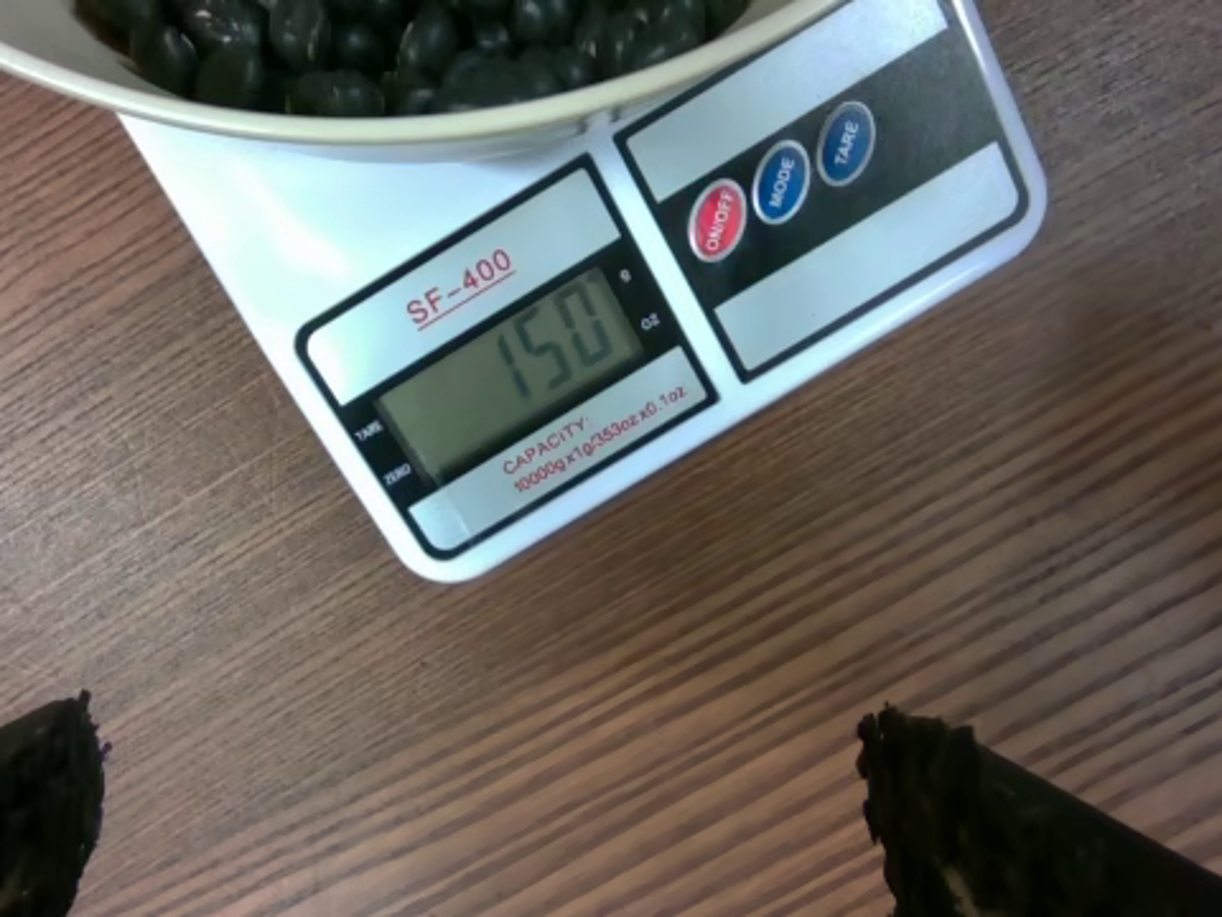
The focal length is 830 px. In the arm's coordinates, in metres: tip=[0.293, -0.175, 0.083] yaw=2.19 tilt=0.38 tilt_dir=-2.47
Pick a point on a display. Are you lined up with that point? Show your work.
Display: at (515, 383)
Going straight down, the gripper lands at: (508, 576)
Error right in the picture ≈ 0.001 m
Error up in the picture ≈ 0.043 m
Picture right, in the arm's axes = (cos(yaw), sin(yaw)) = (cos(2.19), sin(2.19)) = (-0.580, 0.814)
Picture up, in the arm's axes = (-sin(yaw), cos(yaw)) = (-0.814, -0.580)
Move = error right · picture right + error up · picture up = 0.001 · (-0.580, 0.814) + 0.043 · (-0.814, -0.580) = (-0.036, -0.024) m
Target = tip + move = (0.293, -0.175) + (-0.036, -0.024) = (0.257, -0.199) m
Distance to move = √((-0.036)² + (-0.024)²) = 0.043 m
Lined up (within 0.02 m)? 0.043 ≥ 0.02, so no
